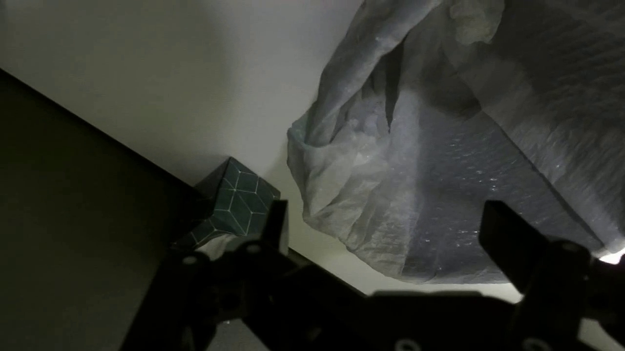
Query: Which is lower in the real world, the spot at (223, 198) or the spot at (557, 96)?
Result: the spot at (223, 198)
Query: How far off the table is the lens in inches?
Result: about 18.3 inches
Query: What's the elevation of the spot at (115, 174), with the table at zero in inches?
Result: about 2.1 inches
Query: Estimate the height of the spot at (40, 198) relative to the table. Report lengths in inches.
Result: about 5.8 inches
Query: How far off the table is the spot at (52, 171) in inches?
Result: about 4.1 inches
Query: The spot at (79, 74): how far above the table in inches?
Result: about 0.0 inches
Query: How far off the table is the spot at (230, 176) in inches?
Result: about 1.5 inches
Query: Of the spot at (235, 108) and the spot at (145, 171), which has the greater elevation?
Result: the spot at (145, 171)
